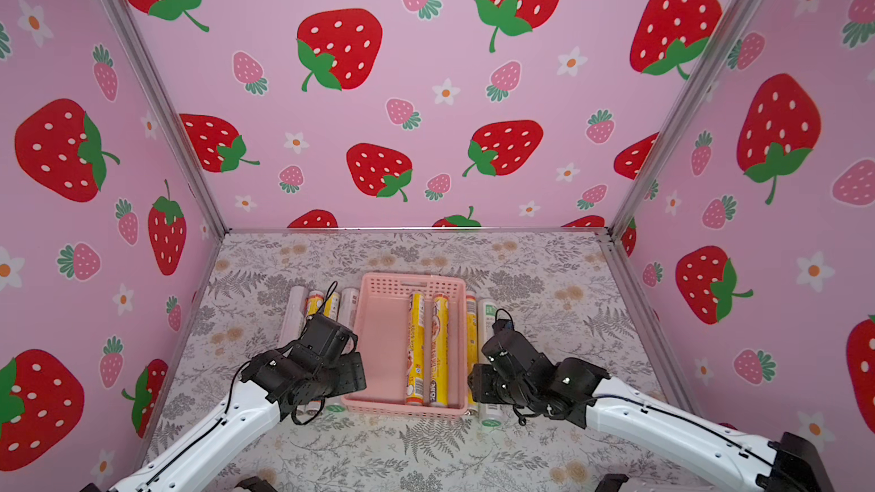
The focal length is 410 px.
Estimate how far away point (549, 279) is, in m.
1.129
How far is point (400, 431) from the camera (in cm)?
86.7
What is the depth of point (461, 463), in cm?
82.8
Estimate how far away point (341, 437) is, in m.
0.864
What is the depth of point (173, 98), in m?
0.955
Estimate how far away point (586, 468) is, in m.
0.822
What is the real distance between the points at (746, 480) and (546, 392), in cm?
21.3
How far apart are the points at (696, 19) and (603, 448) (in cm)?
88.8
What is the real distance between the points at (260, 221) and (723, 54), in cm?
119.1
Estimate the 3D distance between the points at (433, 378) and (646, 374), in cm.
49.4
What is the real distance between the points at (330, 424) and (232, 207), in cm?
68.8
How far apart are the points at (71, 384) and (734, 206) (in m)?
1.286
